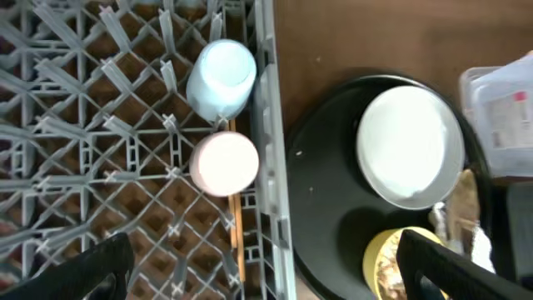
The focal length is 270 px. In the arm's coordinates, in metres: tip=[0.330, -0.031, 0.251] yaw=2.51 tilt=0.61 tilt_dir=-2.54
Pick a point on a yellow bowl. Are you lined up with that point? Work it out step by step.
Yellow bowl: at (379, 260)
Spot straight below the gripper: (221, 198)
Offset right in the image ≈ 0.208 m
Offset up in the image ≈ -0.082 m
Image right, in the arm's axes = (cos(yaw), sin(yaw)) = (cos(2.51), sin(2.51)) = (-0.807, 0.590)
Image up, in the arm's axes = (-sin(yaw), cos(yaw)) = (-0.590, -0.807)
Move = offset right · image right + offset up · image up = 0.208 · (-0.807, 0.590) + (-0.082) · (-0.590, -0.807) = (-0.119, 0.189) m
Target = tip + move = (0.330, -0.031) + (-0.119, 0.189) = (0.211, 0.158) m
Distance to move = √((-0.119)² + 0.189²) = 0.223 m
Lined up (within 0.02 m)? 0.223 ≥ 0.02, so no
